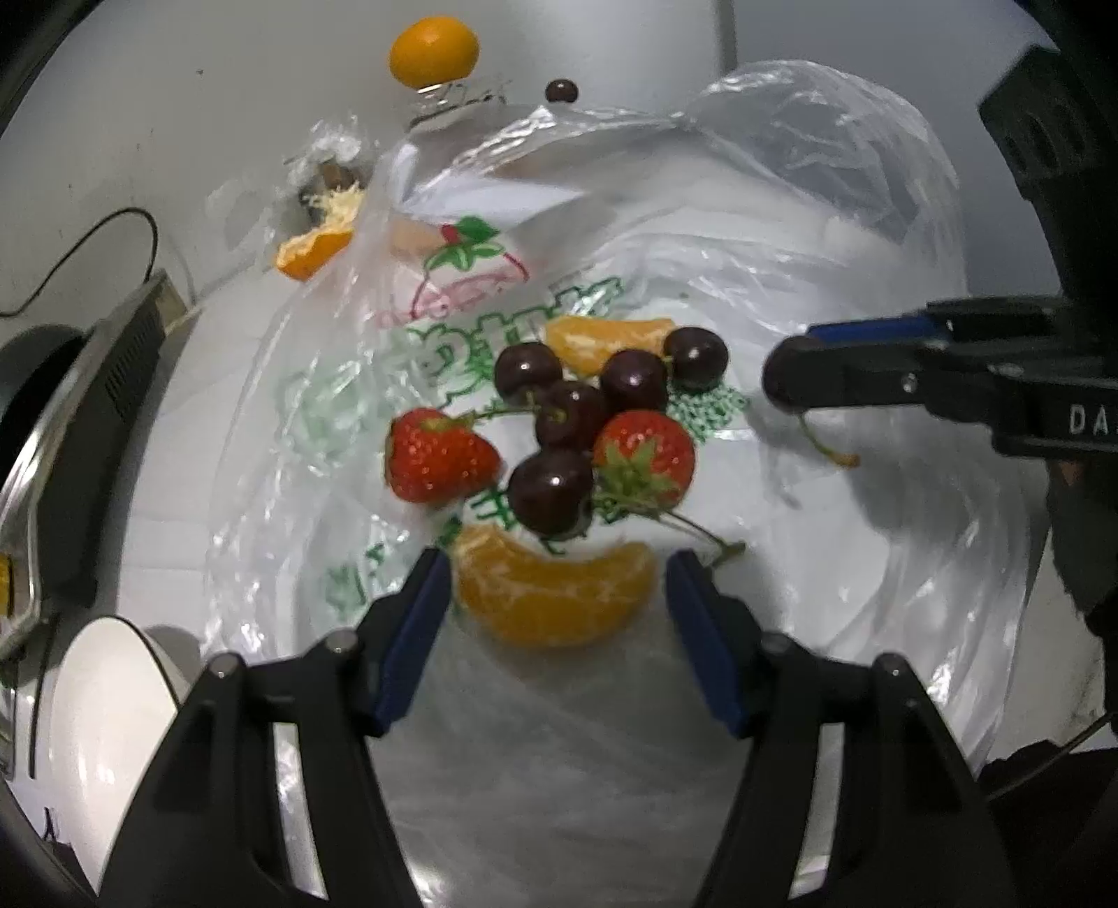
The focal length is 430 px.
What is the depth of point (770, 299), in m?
0.185
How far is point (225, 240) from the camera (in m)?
0.379
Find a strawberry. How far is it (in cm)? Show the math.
Position in the image: (437, 462)
Endpoints: (440, 504), (445, 415)
Size in pixels = sqrt((445 - 440)^2 + (504 - 415)^2) = 89 px
True size ≈ 3.0 cm
Distance = focal length * true size / size in pixels = 430 * 3.0 / 89 = 14.5 cm
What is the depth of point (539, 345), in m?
0.170
